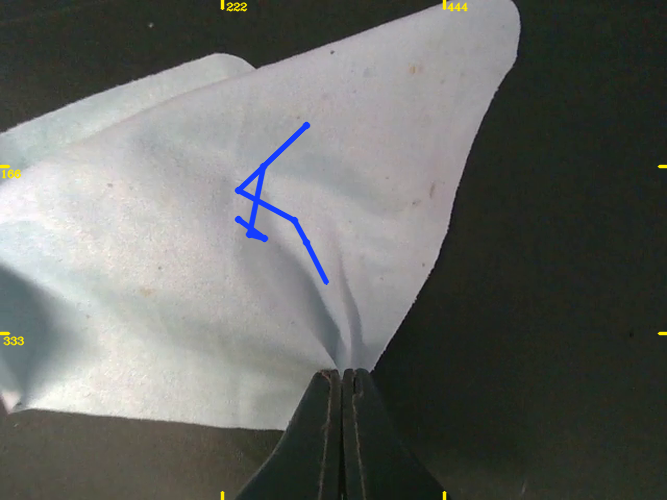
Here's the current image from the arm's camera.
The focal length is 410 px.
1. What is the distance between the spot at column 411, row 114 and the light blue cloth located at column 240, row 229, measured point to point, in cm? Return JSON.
{"answer_cm": 5}
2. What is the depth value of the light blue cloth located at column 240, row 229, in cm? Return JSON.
{"answer_cm": 10}
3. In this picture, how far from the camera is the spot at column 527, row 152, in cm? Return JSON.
{"answer_cm": 10}
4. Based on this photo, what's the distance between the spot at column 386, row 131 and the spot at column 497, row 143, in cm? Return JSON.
{"answer_cm": 3}
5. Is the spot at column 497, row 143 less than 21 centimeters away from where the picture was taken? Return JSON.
{"answer": true}
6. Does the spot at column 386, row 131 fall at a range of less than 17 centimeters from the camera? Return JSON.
{"answer": true}
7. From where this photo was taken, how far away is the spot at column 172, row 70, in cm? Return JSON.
{"answer_cm": 10}
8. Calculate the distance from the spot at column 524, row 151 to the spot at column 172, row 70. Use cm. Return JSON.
{"answer_cm": 9}
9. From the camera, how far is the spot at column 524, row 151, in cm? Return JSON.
{"answer_cm": 10}
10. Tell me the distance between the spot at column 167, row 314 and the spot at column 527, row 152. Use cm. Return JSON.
{"answer_cm": 10}
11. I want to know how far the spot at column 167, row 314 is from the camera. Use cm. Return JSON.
{"answer_cm": 10}
